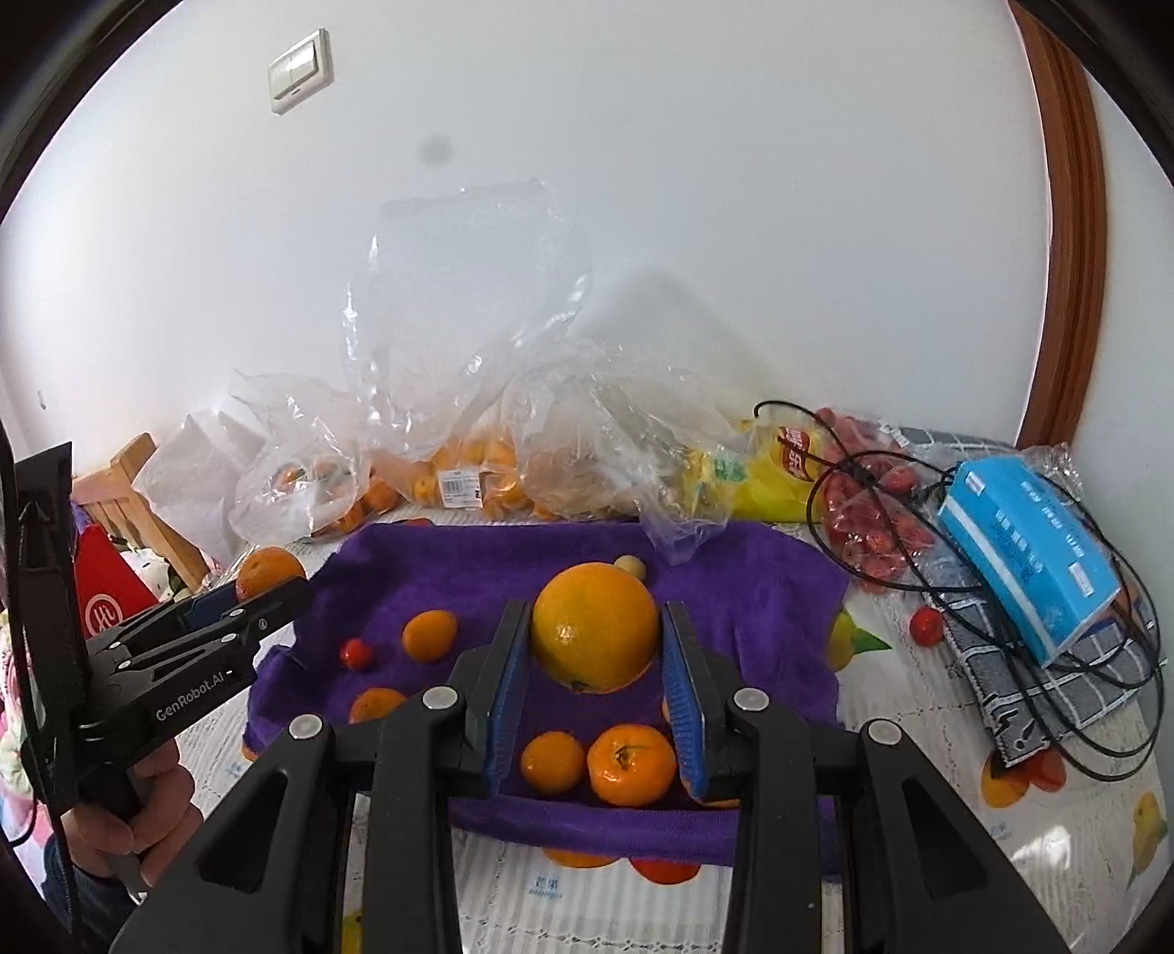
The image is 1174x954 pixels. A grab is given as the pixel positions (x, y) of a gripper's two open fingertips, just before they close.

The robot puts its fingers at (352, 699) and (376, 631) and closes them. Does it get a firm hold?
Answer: Yes

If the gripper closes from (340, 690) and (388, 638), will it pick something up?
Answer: Yes

